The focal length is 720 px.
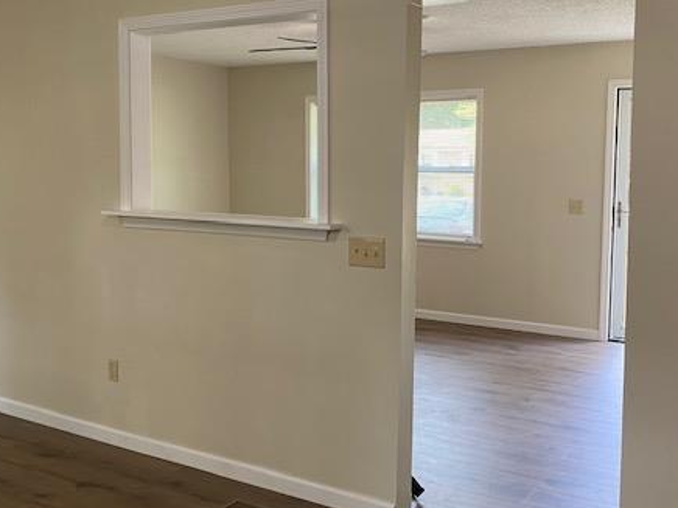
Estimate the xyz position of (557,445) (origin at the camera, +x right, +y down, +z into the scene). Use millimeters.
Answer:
(1127, 985, 3684)

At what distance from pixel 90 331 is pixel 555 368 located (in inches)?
121

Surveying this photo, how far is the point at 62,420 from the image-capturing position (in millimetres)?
4055

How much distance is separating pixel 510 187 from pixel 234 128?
10.5 feet

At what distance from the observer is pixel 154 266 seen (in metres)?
3.59

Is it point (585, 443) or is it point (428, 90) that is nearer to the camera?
point (585, 443)

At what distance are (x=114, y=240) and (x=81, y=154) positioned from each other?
19.0 inches

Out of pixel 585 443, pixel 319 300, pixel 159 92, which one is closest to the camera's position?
pixel 319 300

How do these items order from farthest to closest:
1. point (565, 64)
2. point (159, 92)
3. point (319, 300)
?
1. point (159, 92)
2. point (565, 64)
3. point (319, 300)

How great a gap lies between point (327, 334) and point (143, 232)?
3.75 ft

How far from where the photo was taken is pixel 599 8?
427cm

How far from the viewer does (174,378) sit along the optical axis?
3585mm

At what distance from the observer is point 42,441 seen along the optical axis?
3.88m

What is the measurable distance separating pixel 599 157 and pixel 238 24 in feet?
11.9

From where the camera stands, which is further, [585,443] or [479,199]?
[479,199]

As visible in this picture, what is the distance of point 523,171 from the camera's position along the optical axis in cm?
612

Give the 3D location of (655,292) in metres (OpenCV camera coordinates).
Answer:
(1.04, 0.13, 2.31)

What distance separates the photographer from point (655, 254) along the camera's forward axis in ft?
7.53

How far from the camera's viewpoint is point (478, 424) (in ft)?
13.1

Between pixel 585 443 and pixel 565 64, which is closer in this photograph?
pixel 585 443

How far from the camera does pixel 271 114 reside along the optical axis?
24.8 feet

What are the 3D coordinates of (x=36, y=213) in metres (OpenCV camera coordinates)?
(-1.62, -0.22, 4.03)

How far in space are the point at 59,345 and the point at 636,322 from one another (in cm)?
300
